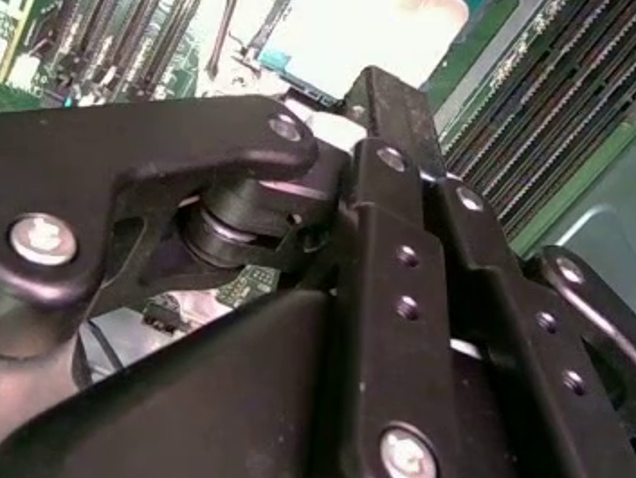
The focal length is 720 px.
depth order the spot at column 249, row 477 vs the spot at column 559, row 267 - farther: The spot at column 559, row 267
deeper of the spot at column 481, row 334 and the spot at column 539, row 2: The spot at column 539, row 2
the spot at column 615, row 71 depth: 20.4 cm
